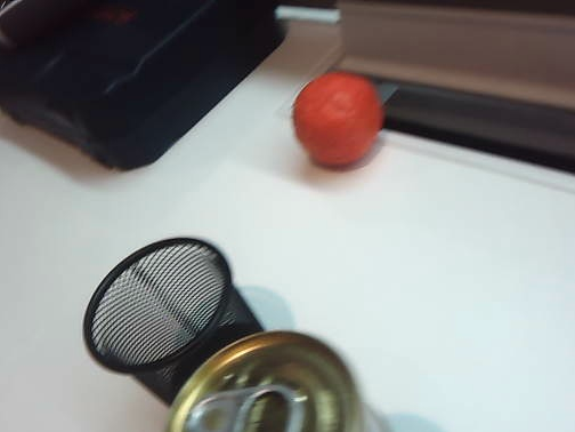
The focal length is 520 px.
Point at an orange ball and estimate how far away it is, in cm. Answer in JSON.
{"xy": [337, 109], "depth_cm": 40.0}
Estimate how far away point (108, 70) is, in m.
0.512
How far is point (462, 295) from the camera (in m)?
0.335
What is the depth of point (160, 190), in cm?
52.0
